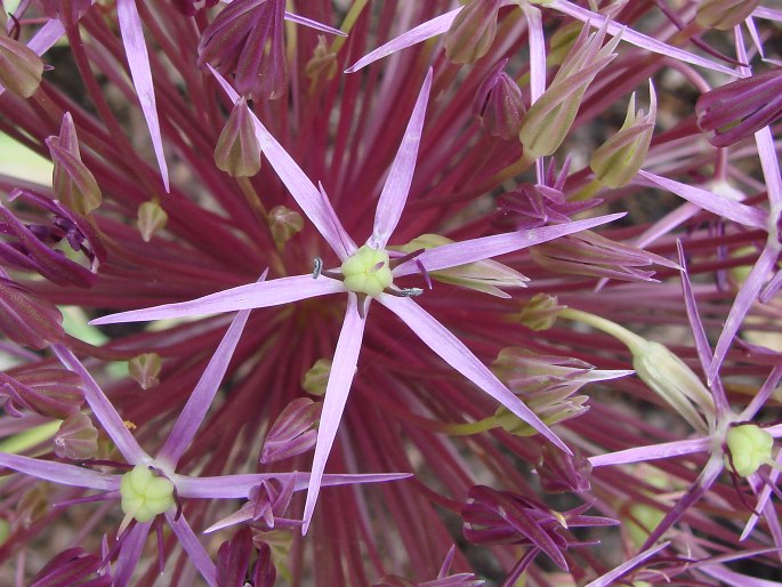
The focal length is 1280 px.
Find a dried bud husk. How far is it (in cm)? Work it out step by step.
Position in the image: (565, 94)
Edge pixels: (526, 157), (605, 25)
Apparent size = √((605 − 526)² + (157 − 25)²) = 154 px
True size ≈ 1.1 cm
Depth = focal length × true size ÷ apparent size = 1280 × 1.1 ÷ 154 = 9.1 cm
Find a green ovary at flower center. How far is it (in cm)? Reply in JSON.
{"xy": [145, 493], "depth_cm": 8.8}
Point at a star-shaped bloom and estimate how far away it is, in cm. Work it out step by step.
Position in the image: (371, 284)
Edge pixels: (97, 321), (618, 216)
Apparent size = √((618 − 97)² + (321 − 216)²) = 531 px
True size ≈ 3.5 cm
Depth = focal length × true size ÷ apparent size = 1280 × 3.5 ÷ 531 = 8.4 cm
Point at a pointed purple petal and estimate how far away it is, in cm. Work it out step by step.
Position in the image: (234, 300)
Edge pixels: (90, 323), (341, 282)
Apparent size = √((341 − 90)² + (323 − 282)²) = 254 px
True size ≈ 1.6 cm
Depth = focal length × true size ÷ apparent size = 1280 × 1.6 ÷ 254 = 8.1 cm
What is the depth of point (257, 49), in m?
0.090
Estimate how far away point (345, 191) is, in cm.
12.0
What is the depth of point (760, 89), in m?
0.094
